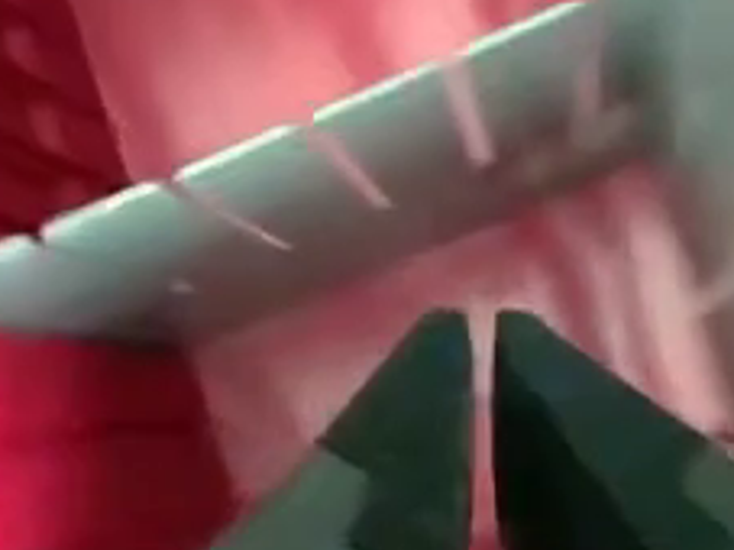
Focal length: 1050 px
Relative to the camera, is the point at x=651, y=234 farther off than the point at x=541, y=373? Return a boolean. Answer: true
Could you estimate how far the point at x=27, y=406 is from the camera? No need to be exact. Answer: 24 cm
What's the length of the vector from the point at x=683, y=263 to the point at x=334, y=328? No need to be exact. Answer: 11 cm
From where this photo was taken, how far away is the point at x=59, y=506? No need to be exact. Answer: 24 cm
how far apart the point at x=541, y=373 and the point at x=59, y=506
No need to be exact. Answer: 18 cm
If you measured straight from the point at x=651, y=234 to the point at x=27, y=406 with a ruler, what would you get? No need to be exact. Answer: 18 cm
